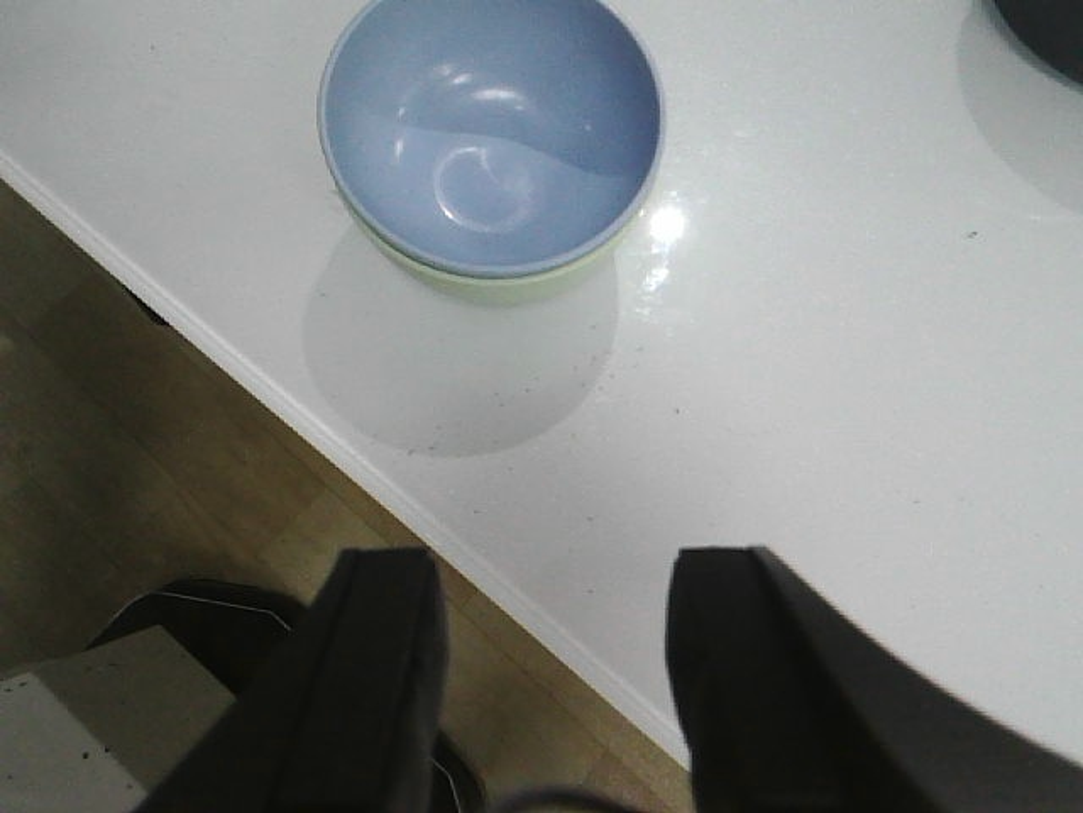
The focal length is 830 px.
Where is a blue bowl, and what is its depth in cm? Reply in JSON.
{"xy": [491, 127], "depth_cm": 38.4}
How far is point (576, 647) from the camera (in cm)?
32.7
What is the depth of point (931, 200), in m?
0.402
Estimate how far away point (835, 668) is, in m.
0.080
